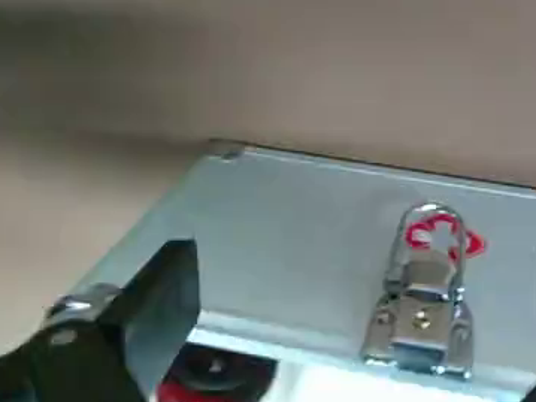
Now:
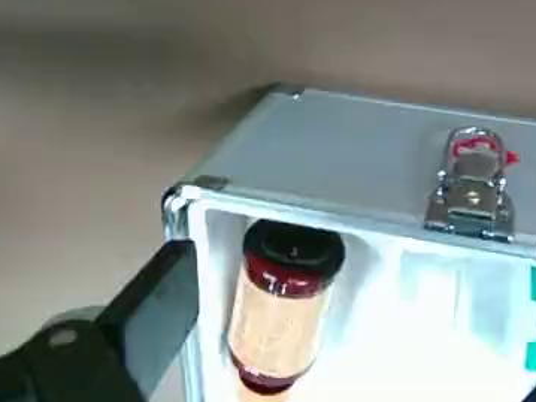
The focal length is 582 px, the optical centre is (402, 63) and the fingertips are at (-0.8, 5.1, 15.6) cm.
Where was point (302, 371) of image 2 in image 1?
out of view
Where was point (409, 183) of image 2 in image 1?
[350, 282]
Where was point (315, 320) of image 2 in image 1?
out of view
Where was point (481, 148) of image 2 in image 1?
[440, 233]
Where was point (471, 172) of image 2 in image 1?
[422, 279]
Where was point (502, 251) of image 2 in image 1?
[457, 392]
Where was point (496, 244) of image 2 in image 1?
[450, 382]
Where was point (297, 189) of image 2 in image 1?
[218, 300]
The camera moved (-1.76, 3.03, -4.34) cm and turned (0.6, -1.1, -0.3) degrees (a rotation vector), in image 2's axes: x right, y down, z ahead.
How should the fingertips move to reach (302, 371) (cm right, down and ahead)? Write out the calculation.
In image 1: out of view, so can't triangulate
Depth ≈ 26.4 cm
Right of the camera = (x − centre x) × depth / focal length = (302 − 402) × 26.4 / 582 = -4.5 cm
Down from the camera = (y − centre y) × depth / focal length = (371 − 63) × 26.4 / 582 = 14.0 cm
From the fingertips = (right, down, depth) − fingertips = (-4.5, 14.0, 26.4) − (-0.8, 5.1, 15.6) = (-3.7, 8.9, 10.8) cm
Between the fingers? no
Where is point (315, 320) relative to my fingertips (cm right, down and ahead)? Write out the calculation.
In image 1: out of view, so can't triangulate
Depth ≈ 25.4 cm
Right of the camera = (x − centre x) × depth / focal length = (315 − 402) × 25.4 / 582 = -3.8 cm
Down from the camera = (y − centre y) × depth / focal length = (320 − 63) × 25.4 / 582 = 11.2 cm
From the fingertips = (right, down, depth) − fingertips = (-3.8, 11.2, 25.4) − (-0.8, 5.1, 15.6) = (-3.0, 6.1, 9.8) cm
Between the fingers? no
